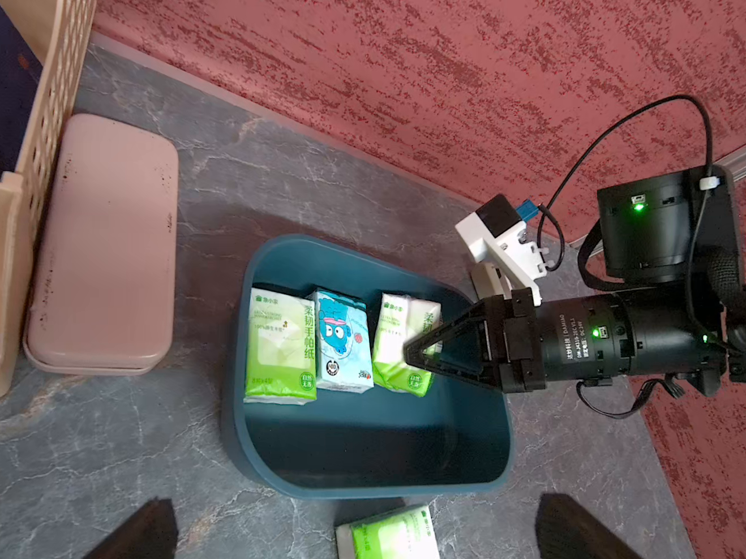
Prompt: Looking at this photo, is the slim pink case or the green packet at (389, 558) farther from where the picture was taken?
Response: The green packet, it's more distant.

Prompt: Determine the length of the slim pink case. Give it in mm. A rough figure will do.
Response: Around 163 millimetres, longest side.

